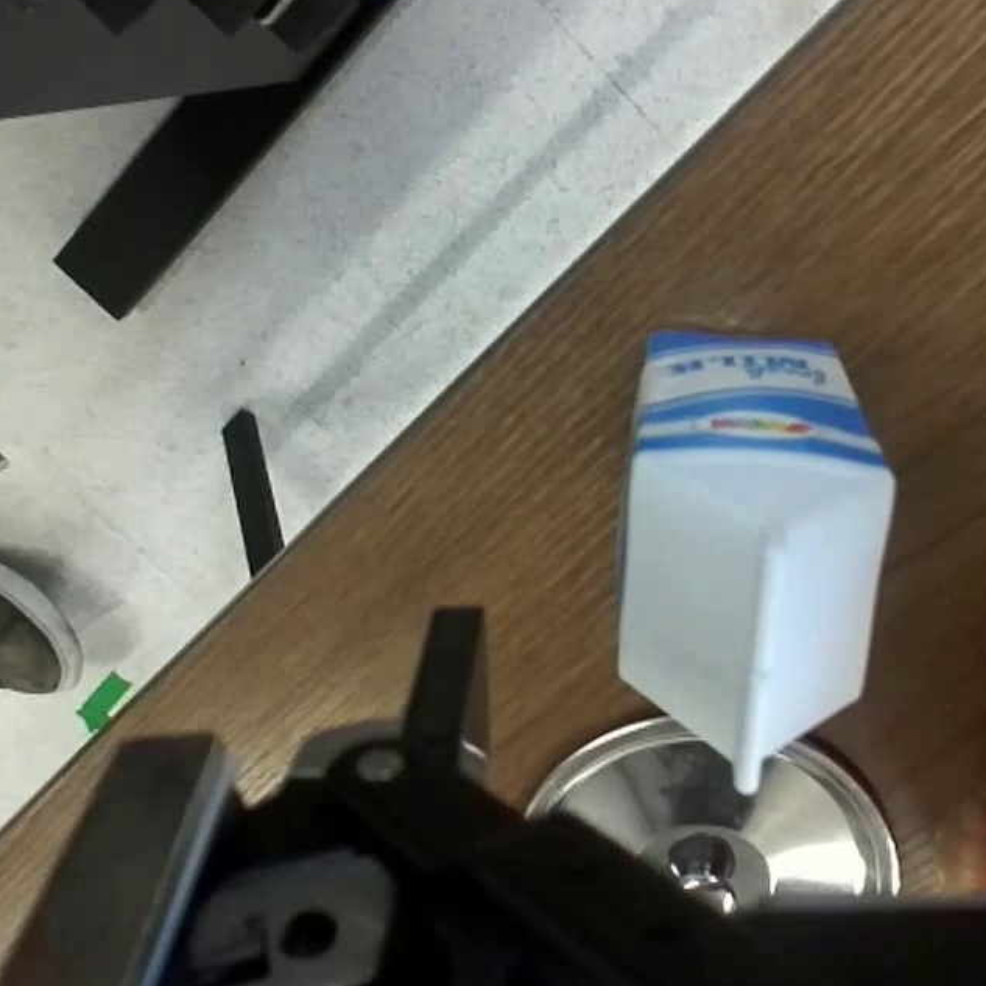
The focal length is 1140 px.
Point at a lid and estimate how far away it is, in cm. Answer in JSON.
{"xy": [792, 841], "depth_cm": 29.0}
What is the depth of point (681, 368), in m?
0.214
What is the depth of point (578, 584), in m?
0.268
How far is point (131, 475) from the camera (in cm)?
108.9
